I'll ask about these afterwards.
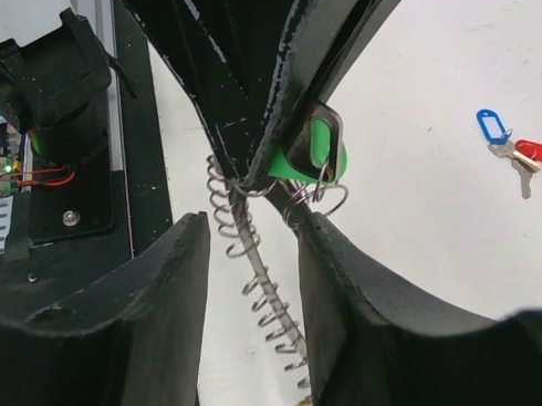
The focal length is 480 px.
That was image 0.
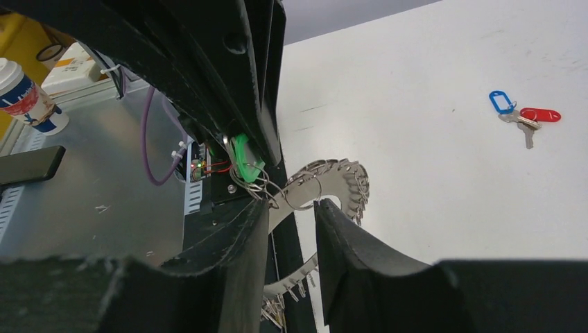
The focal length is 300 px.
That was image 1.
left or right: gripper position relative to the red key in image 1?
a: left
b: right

a

